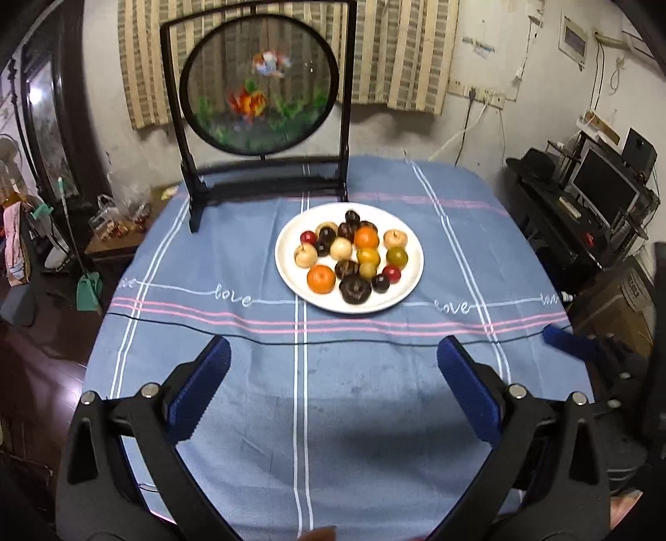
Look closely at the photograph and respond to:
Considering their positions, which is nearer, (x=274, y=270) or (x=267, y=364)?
(x=267, y=364)

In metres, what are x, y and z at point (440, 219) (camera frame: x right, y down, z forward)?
(0.240, -0.100, 0.530)

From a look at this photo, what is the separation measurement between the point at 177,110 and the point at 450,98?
1125 millimetres

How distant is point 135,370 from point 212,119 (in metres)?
0.470

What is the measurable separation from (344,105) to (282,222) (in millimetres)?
271

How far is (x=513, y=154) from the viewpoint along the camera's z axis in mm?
1082

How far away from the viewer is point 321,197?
58.8 cm

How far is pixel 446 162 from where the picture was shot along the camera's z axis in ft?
3.763

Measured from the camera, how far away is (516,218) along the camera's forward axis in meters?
1.369

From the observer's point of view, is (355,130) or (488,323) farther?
(355,130)

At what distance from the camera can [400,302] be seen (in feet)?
1.323

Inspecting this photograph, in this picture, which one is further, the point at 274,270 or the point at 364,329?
the point at 274,270

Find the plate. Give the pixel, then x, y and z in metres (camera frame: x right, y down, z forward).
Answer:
[287, 250], at (-0.079, -0.024, 0.450)

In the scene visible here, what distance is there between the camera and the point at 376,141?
3.676ft

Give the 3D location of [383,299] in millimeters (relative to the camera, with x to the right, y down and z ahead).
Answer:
(81, 56, 399)

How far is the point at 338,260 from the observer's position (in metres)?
0.437

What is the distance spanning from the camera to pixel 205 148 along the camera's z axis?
1.068 metres

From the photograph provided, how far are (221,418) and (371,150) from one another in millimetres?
1217
